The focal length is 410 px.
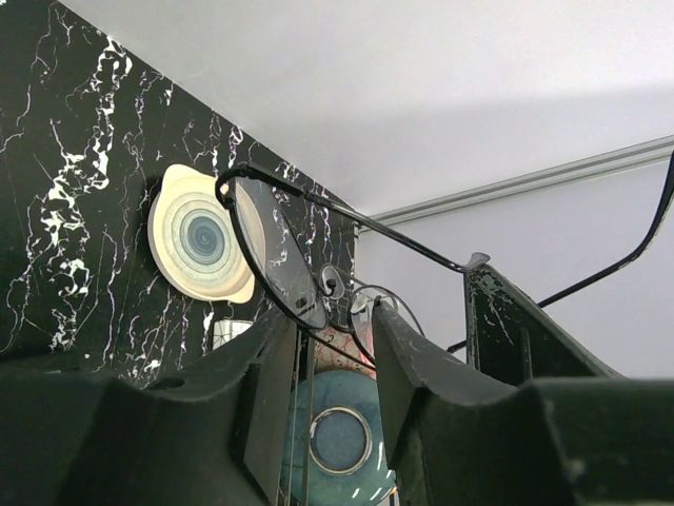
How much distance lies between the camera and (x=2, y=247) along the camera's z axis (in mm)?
409

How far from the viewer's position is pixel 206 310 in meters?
0.600

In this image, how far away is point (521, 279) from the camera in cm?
80.9

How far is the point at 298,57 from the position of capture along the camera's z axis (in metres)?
0.575

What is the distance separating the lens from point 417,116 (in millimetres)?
683

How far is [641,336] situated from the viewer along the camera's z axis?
0.678 meters

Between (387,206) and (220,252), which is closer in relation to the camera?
(220,252)

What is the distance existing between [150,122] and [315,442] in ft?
1.716

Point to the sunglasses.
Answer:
(400,237)

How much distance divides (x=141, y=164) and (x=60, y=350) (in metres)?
0.256

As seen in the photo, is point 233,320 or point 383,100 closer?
point 233,320

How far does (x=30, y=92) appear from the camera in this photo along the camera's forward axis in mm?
455

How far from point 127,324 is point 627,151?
34.43 inches

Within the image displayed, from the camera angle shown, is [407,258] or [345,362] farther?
[407,258]

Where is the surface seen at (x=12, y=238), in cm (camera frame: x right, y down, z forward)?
(-33.5, -1.9, 41.6)

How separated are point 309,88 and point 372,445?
0.550 metres

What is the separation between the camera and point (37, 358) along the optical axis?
415 millimetres

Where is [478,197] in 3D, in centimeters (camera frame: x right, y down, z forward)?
(30.5, -12.9, 89.3)

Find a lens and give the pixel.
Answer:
[276, 253]
